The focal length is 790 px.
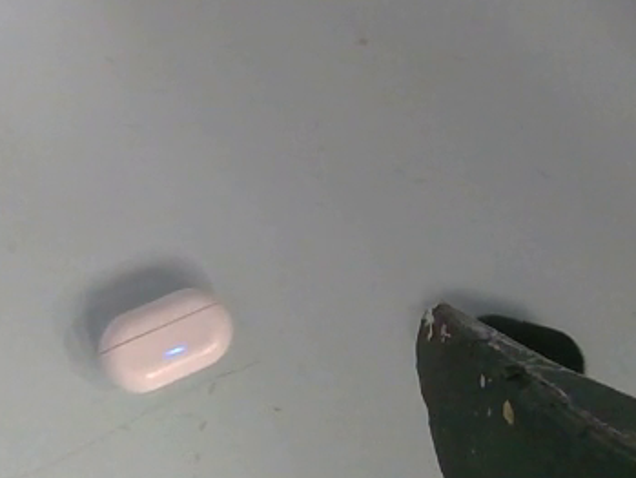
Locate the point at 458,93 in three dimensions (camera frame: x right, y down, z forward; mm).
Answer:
(78, -84, 467)

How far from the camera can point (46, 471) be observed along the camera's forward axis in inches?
14.56

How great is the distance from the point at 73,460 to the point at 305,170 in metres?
0.195

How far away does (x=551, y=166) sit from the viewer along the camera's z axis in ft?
1.543

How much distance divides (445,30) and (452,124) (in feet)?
0.194

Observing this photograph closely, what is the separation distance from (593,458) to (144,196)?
0.347 metres

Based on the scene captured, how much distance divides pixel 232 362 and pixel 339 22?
0.205 m

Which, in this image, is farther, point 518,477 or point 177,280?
point 177,280

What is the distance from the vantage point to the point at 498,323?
0.441 metres

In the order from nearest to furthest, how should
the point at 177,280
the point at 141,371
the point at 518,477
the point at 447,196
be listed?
the point at 518,477 → the point at 141,371 → the point at 177,280 → the point at 447,196

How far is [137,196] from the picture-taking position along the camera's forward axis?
410 millimetres

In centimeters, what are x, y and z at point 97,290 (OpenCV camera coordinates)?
(-11.5, 2.7, 39.4)

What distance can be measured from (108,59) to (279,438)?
22.4cm

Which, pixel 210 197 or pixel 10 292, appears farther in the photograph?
pixel 210 197

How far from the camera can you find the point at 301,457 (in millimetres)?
402

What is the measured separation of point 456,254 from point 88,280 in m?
0.199

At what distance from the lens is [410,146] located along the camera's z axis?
1.487ft

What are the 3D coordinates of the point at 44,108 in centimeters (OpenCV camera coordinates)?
(-14.9, -7.1, 40.8)

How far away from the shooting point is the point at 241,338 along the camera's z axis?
0.407 meters

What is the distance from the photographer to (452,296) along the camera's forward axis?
1.442 ft

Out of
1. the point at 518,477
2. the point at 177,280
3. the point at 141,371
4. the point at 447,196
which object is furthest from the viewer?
the point at 447,196

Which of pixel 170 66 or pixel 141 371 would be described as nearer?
pixel 141 371

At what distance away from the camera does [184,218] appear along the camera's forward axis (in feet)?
1.357
